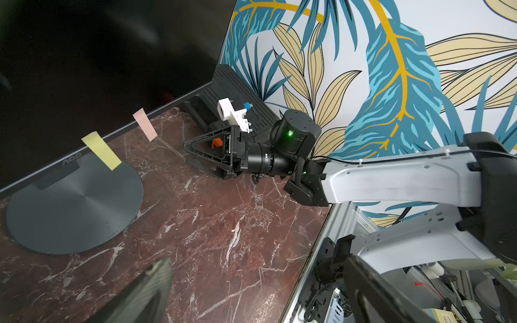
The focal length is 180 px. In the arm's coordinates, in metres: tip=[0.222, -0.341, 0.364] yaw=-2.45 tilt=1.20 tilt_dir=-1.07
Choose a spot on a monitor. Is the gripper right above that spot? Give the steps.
Monitor: pixel (95, 59)
Where the gripper would land: (179, 304)
Offset right in the image ≈ -0.165 m
Offset up in the image ≈ 0.179 m
Image right, in the arm's axes = (cos(yaw), sin(yaw)) = (cos(-2.45), sin(-2.45)) = (-0.770, -0.638)
Image up, in the arm's axes = (-sin(yaw), cos(yaw)) = (0.638, -0.770)
Move = offset right × image right + offset up × image up = -0.165 × (-0.770, -0.638) + 0.179 × (0.638, -0.770) = (0.241, -0.033) m
Target = tip + move = (0.222, -0.341) + (0.241, -0.033) = (0.463, -0.374) m
Length of the move = √(0.241² + (-0.033)²) = 0.243 m
Lined up (within 0.02 m)? 0.243 ≥ 0.02, so no
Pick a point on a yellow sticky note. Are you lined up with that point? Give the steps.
Yellow sticky note: pixel (94, 141)
Where the gripper would land: (179, 304)
Offset right in the image ≈ -0.179 m
Offset up in the image ≈ 0.164 m
Image right, in the arm's axes = (cos(yaw), sin(yaw)) = (cos(-2.45), sin(-2.45)) = (-0.770, -0.638)
Image up, in the arm's axes = (-sin(yaw), cos(yaw)) = (0.638, -0.770)
Move = offset right × image right + offset up × image up = -0.179 × (-0.770, -0.638) + 0.164 × (0.638, -0.770) = (0.242, -0.012) m
Target = tip + move = (0.222, -0.341) + (0.242, -0.012) = (0.464, -0.353) m
Length of the move = √(0.242² + (-0.012)²) = 0.242 m
Lined up (within 0.02 m)? 0.242 ≥ 0.02, so no
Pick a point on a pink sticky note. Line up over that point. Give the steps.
Pink sticky note: pixel (140, 117)
Where the gripper would land: (179, 304)
Offset right in the image ≈ -0.144 m
Offset up in the image ≈ 0.231 m
Image right, in the arm's axes = (cos(yaw), sin(yaw)) = (cos(-2.45), sin(-2.45)) = (-0.770, -0.638)
Image up, in the arm's axes = (-sin(yaw), cos(yaw)) = (0.638, -0.770)
Move = offset right × image right + offset up × image up = -0.144 × (-0.770, -0.638) + 0.231 × (0.638, -0.770) = (0.258, -0.086) m
Target = tip + move = (0.222, -0.341) + (0.258, -0.086) = (0.480, -0.427) m
Length of the move = √(0.258² + (-0.086)²) = 0.272 m
Already lined up (within 0.02 m)? 0.272 ≥ 0.02, so no
